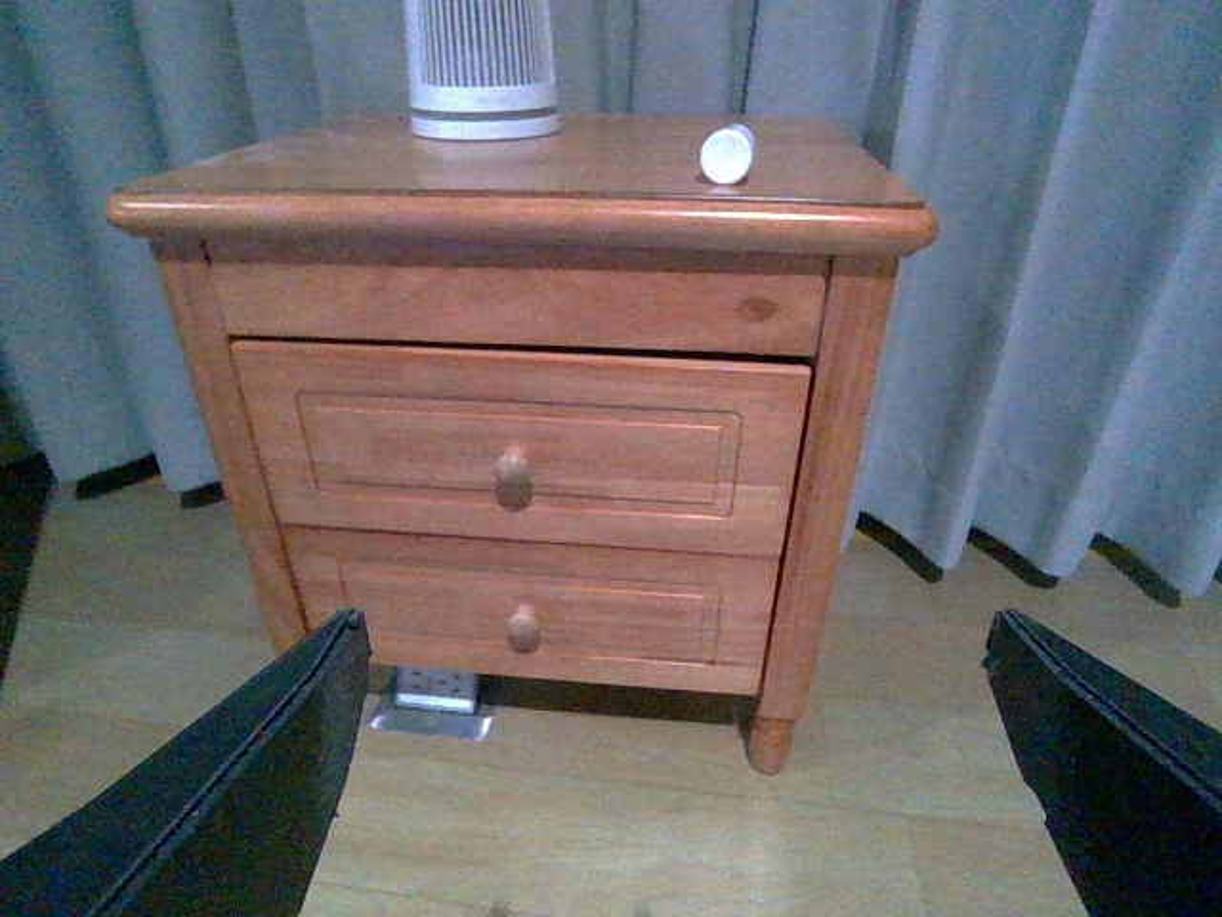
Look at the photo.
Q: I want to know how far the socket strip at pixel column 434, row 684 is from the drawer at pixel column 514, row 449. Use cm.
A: Somewhere around 31.6 centimetres.
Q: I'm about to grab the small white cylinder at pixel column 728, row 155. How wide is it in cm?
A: I'd estimate 3.0 centimetres.
